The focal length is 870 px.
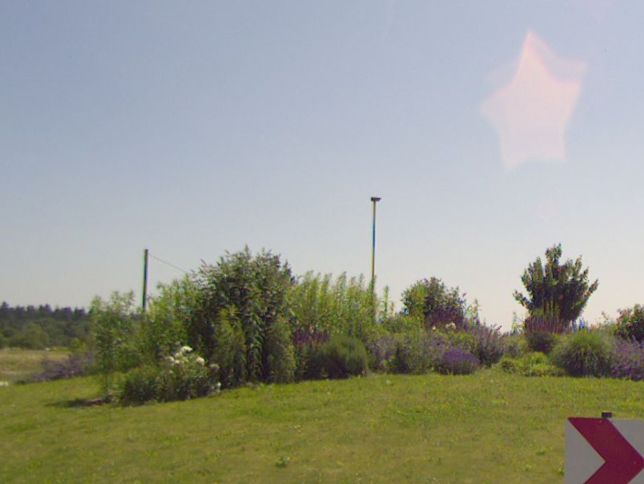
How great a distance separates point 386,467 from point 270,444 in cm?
140

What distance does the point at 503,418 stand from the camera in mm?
8809

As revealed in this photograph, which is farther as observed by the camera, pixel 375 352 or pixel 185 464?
pixel 375 352

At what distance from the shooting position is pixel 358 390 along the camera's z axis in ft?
34.9

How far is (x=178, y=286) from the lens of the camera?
13.2 m

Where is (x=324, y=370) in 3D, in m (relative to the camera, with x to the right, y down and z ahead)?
(0.04, 1.77, 12.76)

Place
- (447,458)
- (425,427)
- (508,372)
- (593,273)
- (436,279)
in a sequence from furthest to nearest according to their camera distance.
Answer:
(593,273), (436,279), (508,372), (425,427), (447,458)

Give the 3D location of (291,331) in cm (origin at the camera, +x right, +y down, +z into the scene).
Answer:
(-41, 124, 1280)

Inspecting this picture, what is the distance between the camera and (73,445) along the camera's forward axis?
29.3ft

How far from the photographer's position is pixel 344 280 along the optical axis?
52.2 ft

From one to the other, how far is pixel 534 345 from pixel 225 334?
5.60 meters

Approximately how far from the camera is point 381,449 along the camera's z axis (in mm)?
7903

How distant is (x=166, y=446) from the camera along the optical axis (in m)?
8.75

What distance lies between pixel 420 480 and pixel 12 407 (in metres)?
6.23

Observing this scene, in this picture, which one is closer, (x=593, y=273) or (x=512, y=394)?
(x=512, y=394)

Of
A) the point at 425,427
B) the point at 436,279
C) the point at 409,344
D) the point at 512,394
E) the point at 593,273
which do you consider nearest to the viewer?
the point at 425,427

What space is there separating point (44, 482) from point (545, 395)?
5.47 meters

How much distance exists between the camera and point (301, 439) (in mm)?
8542

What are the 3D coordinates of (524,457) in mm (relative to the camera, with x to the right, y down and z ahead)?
(1764, 1820, 7415)

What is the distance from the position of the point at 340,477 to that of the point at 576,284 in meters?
38.0

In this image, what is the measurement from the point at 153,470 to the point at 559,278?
37865mm

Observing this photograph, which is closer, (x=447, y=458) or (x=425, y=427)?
(x=447, y=458)

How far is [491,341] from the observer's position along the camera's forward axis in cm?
1404
